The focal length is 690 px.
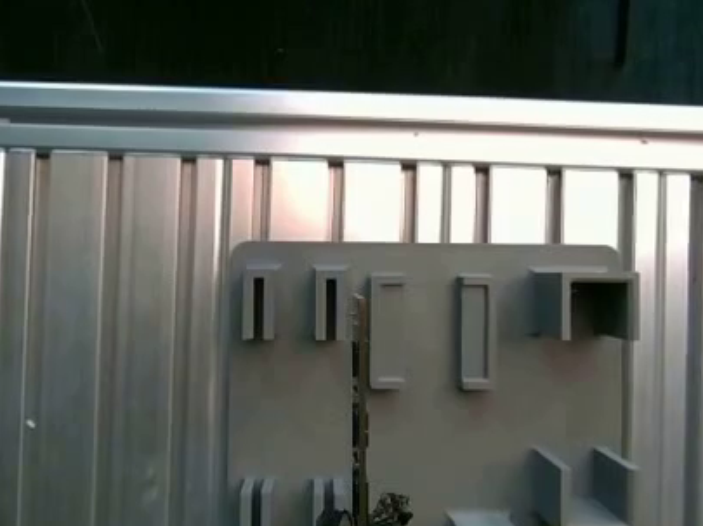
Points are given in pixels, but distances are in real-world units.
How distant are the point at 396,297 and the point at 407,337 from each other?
23mm

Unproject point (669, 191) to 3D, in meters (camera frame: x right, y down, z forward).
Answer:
(0.173, -0.039, 0.384)

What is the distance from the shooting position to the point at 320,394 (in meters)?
0.363

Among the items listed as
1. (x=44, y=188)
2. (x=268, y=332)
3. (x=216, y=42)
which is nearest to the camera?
(x=268, y=332)

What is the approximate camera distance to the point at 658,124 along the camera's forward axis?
38.2cm

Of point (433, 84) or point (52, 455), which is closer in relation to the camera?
point (52, 455)

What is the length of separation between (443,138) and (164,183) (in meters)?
0.153

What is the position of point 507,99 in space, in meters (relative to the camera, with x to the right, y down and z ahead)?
(0.084, -0.089, 0.377)

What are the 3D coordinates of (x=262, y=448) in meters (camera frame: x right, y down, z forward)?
(-0.047, 0.097, 0.361)

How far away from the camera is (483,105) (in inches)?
14.80

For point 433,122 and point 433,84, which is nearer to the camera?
point 433,122

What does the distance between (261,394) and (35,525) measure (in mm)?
140

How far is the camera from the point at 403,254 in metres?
0.365

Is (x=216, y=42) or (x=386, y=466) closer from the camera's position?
(x=386, y=466)

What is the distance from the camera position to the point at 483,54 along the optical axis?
46.81 inches

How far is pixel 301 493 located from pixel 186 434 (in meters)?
0.068

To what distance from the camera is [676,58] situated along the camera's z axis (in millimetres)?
1216

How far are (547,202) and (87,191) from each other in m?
0.249

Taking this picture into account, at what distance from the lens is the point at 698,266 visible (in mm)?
385

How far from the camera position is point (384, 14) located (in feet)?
3.871

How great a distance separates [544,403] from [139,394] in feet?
0.703

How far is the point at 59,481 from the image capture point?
35.8cm

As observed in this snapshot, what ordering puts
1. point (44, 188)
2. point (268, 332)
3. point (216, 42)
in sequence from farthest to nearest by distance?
1. point (216, 42)
2. point (44, 188)
3. point (268, 332)
